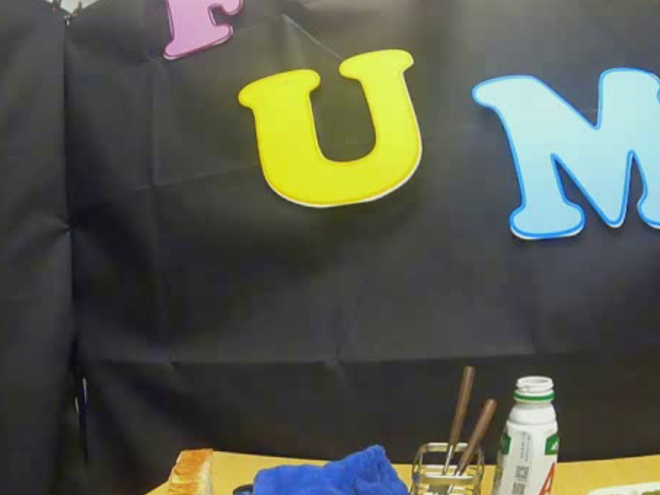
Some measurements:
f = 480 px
Query: i need the depth for the blue cloth at column 334, row 486
In inches, please.
Result: Its depth is about 18.3 in.
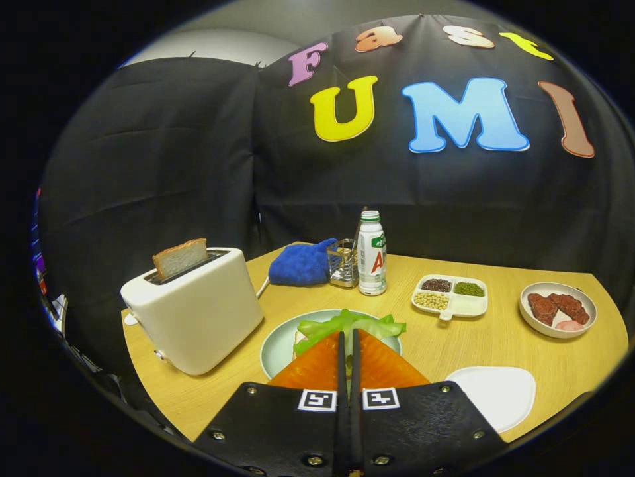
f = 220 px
Query: i need the depth for the pale green plate at column 275, row 344
In inches, please.
Result: Its depth is about 12.0 in.
